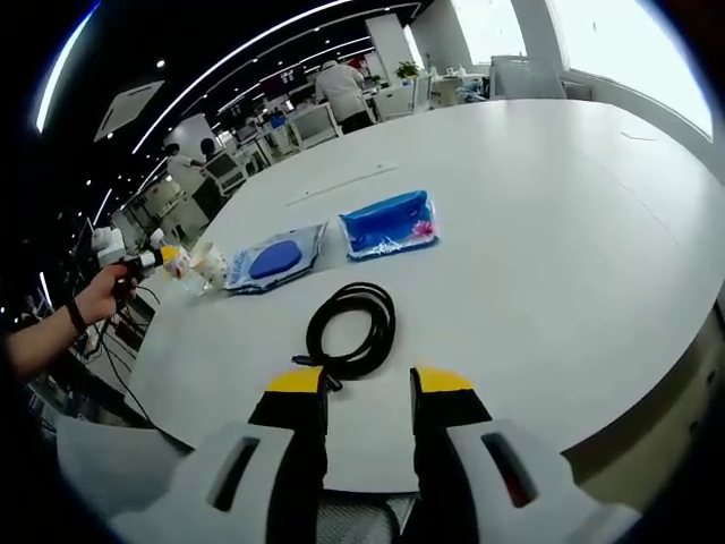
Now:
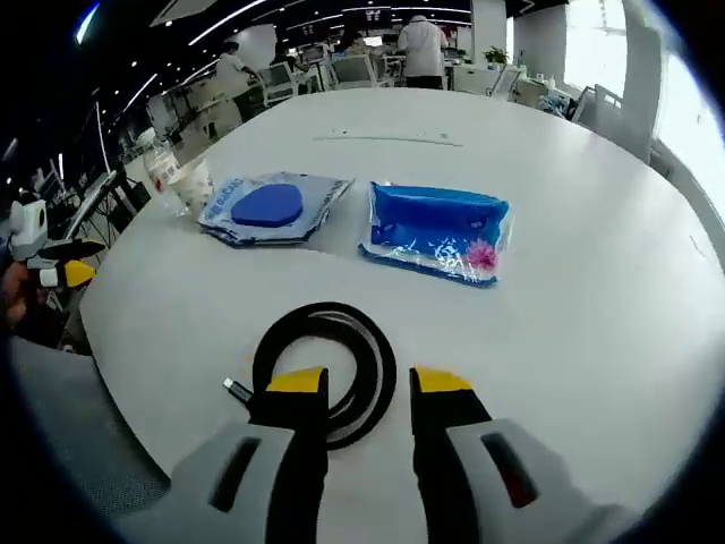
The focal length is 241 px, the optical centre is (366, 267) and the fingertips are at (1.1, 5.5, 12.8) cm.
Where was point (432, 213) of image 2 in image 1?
[384, 218]
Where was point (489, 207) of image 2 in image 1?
[416, 199]
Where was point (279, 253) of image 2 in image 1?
[297, 282]
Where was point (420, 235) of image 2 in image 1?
[382, 234]
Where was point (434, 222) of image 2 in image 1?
[387, 223]
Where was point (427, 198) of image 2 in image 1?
[378, 210]
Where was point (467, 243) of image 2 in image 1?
[411, 226]
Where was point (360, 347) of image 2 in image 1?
[373, 307]
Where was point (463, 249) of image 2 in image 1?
[410, 230]
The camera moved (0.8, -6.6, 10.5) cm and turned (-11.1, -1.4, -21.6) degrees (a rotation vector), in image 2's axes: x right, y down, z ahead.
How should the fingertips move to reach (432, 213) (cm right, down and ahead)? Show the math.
Same point in image 1: (384, 218)
Lens distortion: small
Without the rotation = (384, 218) rotated by (11.1, 1.4, 21.6) degrees = (418, 180)
Disparity in y = 180 - 213 = -33 px
Pixels from centre = 180 - 267 = -87 px
Depth = (focal length · move down - pixels from centre · move ahead) / disparity = (241 · (-6.6) - (-87) · 10.5) / (-33) = (-1590.6 - (-913.5)) / (-33) = -677.1 / (-33) = 20.5 cm
Right of the camera ≈ 5.9 cm
Down from the camera ≈ -4.8 cm
From the fingertips = (right, down, depth) - fingertips = (5.9, -4.8, 20.5) - (1.1, 5.5, 12.8) = (4.8, -10.3, 7.7) cm
Between the fingers? no
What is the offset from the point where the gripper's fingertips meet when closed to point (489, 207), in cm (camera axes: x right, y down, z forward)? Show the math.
Same point in image 1: (416, 199)
Lens distortion: too large to triangulate
Depth ≈ 19.0 cm
Right of the camera ≈ 11.0 cm
Down from the camera ≈ -5.3 cm
From the fingertips = (right, down, depth) - fingertips = (11.0, -5.3, 19.0) - (1.1, 5.5, 12.8) = (9.9, -10.8, 6.2) cm
Between the fingers? no
